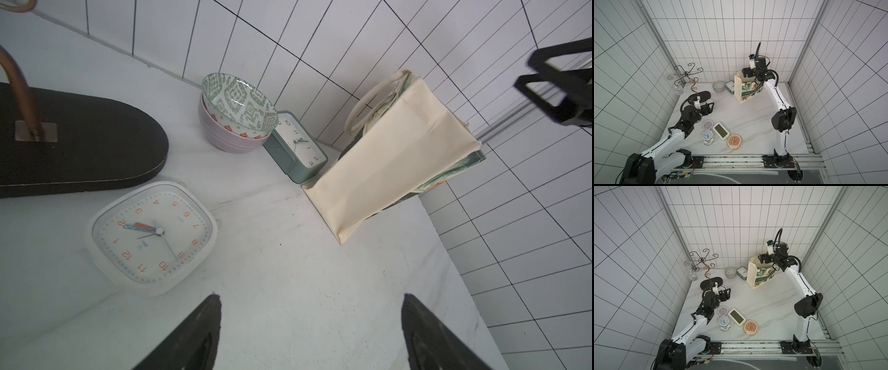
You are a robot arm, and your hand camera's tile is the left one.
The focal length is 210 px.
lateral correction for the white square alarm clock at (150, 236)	left
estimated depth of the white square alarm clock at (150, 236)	7.8 inches
